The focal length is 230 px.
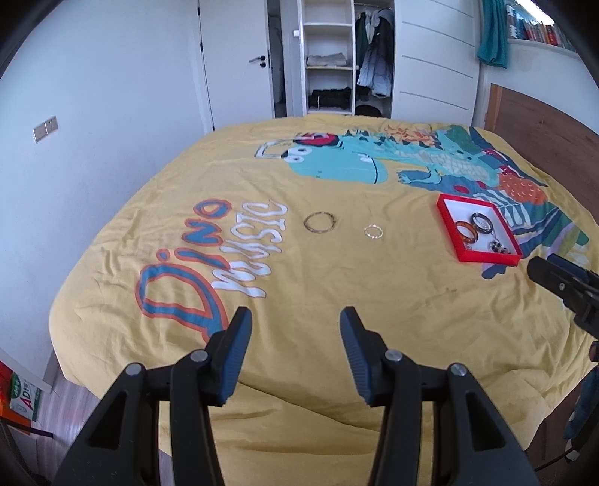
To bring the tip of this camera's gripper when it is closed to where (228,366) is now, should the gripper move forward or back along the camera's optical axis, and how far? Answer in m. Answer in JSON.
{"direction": "back", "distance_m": 0.054}

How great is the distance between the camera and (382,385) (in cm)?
6.7

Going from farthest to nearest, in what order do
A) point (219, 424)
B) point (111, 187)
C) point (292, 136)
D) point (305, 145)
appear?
point (111, 187) > point (292, 136) > point (305, 145) > point (219, 424)

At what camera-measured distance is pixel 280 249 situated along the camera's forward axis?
446 mm

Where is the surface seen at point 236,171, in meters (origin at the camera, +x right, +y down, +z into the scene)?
(-0.195, -0.263, 0.695)

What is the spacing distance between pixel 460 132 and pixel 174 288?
1463mm

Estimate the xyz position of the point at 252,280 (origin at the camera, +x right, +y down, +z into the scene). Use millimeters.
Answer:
(-75, 48, 381)

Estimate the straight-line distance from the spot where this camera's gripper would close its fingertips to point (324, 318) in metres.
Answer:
0.219

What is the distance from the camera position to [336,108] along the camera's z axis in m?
1.544

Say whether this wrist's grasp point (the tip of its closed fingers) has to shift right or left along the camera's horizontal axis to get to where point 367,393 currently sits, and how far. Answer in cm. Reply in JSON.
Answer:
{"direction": "right", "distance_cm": 2.5}

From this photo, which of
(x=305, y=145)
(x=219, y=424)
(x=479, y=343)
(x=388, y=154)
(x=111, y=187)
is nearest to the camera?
(x=219, y=424)

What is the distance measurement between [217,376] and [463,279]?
1.529 feet

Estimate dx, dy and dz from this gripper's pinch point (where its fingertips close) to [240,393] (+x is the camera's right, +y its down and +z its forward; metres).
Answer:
(-0.071, 0.143, 0.113)

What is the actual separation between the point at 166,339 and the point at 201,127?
8.165ft

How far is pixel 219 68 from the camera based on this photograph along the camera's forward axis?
5.215 ft

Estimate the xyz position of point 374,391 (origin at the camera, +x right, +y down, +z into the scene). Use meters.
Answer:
(0.027, 0.048, 0.065)

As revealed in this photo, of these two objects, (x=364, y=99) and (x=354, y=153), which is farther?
(x=364, y=99)

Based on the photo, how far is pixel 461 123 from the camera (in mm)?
1280

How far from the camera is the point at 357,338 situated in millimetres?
91

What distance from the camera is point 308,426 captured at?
209 millimetres

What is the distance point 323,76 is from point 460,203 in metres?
1.720

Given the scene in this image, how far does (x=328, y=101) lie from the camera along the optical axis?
152.0cm

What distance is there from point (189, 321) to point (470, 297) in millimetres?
499

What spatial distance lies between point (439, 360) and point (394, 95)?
67.62 inches

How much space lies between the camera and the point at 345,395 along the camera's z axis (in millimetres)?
250

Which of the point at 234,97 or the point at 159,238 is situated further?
the point at 234,97

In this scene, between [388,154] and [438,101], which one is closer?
[388,154]
